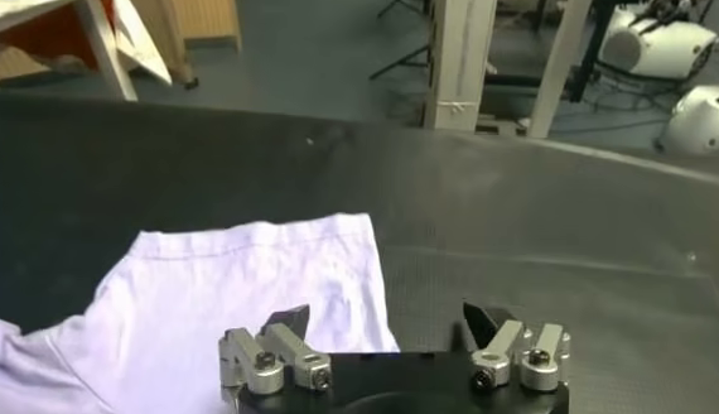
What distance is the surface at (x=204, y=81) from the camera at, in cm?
about 222.2 cm
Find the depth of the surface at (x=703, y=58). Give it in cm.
about 212.5 cm
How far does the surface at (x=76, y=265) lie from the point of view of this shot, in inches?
about 10.3 in
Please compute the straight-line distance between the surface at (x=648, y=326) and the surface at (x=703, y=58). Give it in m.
about 2.646 m
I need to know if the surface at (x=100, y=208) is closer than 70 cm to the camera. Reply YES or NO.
YES
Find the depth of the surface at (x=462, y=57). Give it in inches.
about 39.4 in
